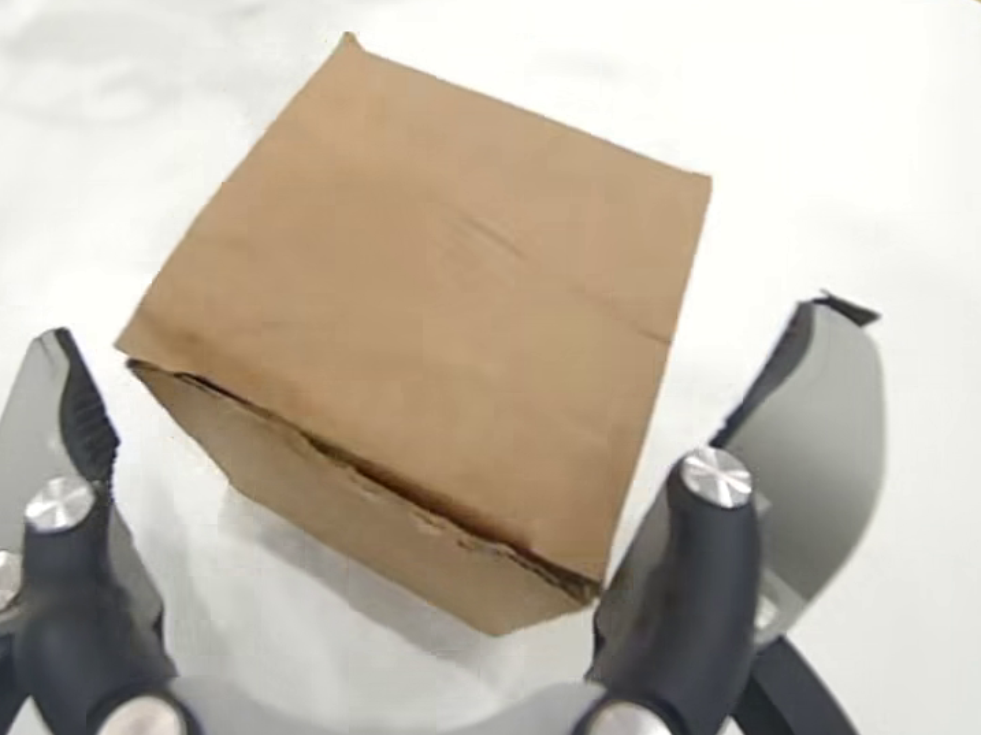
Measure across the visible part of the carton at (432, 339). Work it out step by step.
Real size ~ 7.1 cm
Endpoints: (181, 240), (649, 426)
Size in the image = sqrt((649 - 181)**2 + (426 - 240)**2) = 504 px
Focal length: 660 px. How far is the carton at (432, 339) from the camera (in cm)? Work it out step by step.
Distance = focal length * real size / size in the image = 660 * 7.1 / 504 = 9.3 cm
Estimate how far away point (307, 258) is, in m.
0.10
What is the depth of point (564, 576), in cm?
8.6
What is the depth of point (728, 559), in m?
0.07
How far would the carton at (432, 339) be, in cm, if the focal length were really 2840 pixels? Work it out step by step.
Distance = focal length * real size / size in the image = 2840 * 7.1 / 504 = 40.0 cm
